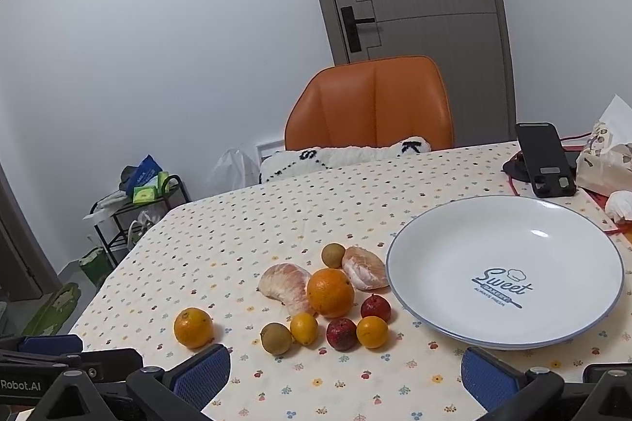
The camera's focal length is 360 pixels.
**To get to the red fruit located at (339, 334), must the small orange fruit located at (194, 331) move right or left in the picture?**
right

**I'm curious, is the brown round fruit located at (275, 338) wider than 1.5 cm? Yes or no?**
yes

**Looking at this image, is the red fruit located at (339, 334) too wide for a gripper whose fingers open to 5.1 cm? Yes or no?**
no

